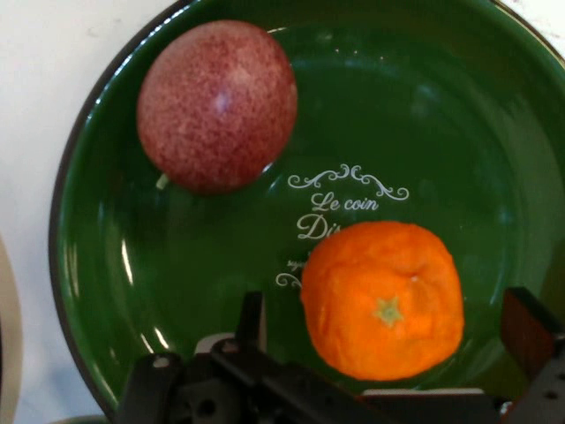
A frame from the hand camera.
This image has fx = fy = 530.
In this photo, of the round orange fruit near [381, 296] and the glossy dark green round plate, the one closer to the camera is the round orange fruit.
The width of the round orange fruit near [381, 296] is 2.3 inches.
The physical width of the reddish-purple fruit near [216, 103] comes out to 2.5 inches.
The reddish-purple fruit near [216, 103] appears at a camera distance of 7.0 inches.
